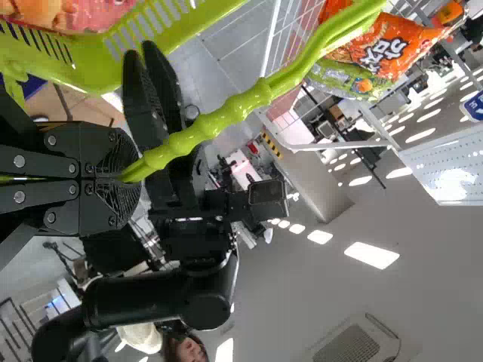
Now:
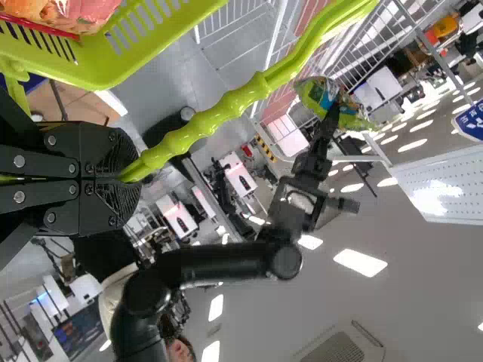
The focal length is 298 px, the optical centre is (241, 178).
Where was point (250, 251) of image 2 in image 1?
moved
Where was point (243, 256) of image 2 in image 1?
moved
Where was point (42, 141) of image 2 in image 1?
on the gripper
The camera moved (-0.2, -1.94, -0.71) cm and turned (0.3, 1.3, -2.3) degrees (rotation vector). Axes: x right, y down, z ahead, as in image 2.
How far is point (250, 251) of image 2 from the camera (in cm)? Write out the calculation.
In image 1: it moved, so can't triangulate
Estimated depth ≈ 57.0 cm
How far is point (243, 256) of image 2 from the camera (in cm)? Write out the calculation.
In image 1: it moved, so can't triangulate
Estimated depth ≈ 56.5 cm
